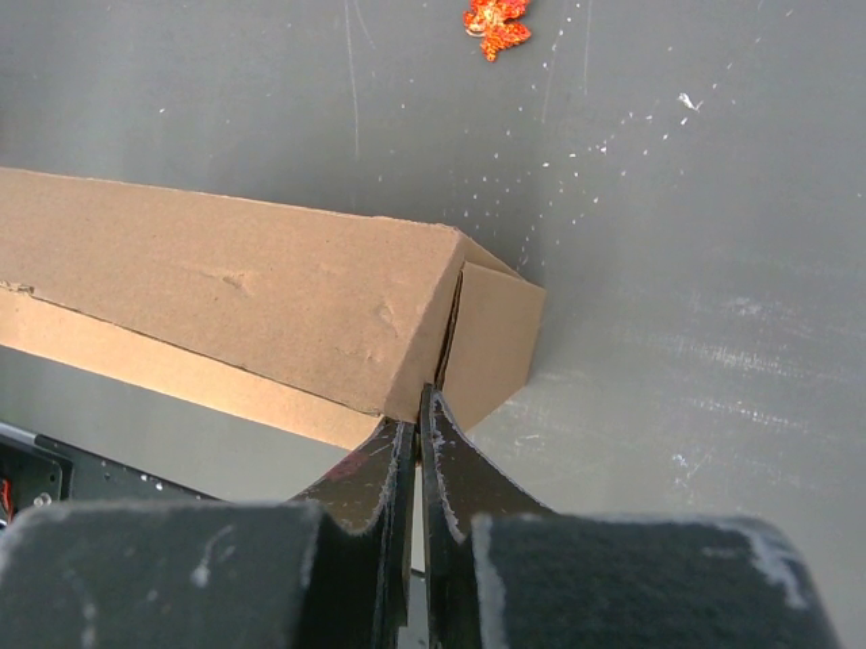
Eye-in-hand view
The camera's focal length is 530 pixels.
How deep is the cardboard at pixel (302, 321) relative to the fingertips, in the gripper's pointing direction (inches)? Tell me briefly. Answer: About 0.6 inches.
